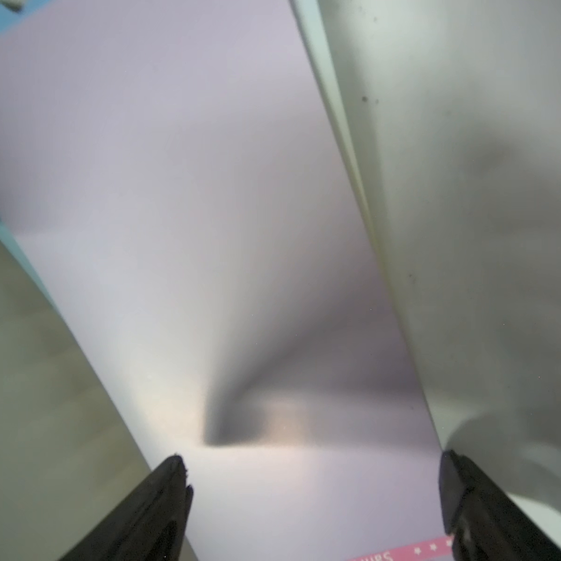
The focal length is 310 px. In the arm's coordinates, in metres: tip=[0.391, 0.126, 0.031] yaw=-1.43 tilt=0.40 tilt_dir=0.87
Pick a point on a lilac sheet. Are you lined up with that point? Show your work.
Lilac sheet: pixel (170, 194)
Going straight down, the gripper lands at: (320, 452)
Offset right in the image ≈ -0.038 m
Offset up in the image ≈ 0.075 m
Image right, in the arm's axes = (cos(yaw), sin(yaw)) = (cos(-1.43), sin(-1.43)) = (0.140, -0.990)
Image up, in the arm's axes = (-sin(yaw), cos(yaw)) = (0.990, 0.140)
Move = offset right * image right + offset up * image up = -0.038 * (0.140, -0.990) + 0.075 * (0.990, 0.140) = (0.069, 0.048) m
Target = tip + move = (0.391, 0.126) + (0.069, 0.048) = (0.460, 0.174) m
Distance to move = sqrt(0.069^2 + 0.048^2) = 0.084 m
Lined up (within 0.02 m)? 0.084 >= 0.02, so no
